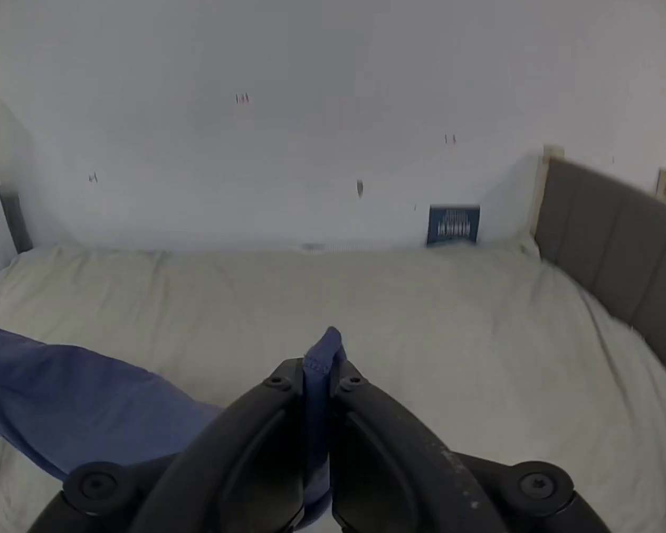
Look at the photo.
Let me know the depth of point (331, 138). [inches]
The camera is 31.5in from point (331, 138).
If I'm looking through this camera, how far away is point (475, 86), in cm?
It's roughly 71.3cm from the lens.
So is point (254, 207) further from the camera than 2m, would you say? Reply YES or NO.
NO
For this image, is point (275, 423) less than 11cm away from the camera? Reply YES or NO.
YES
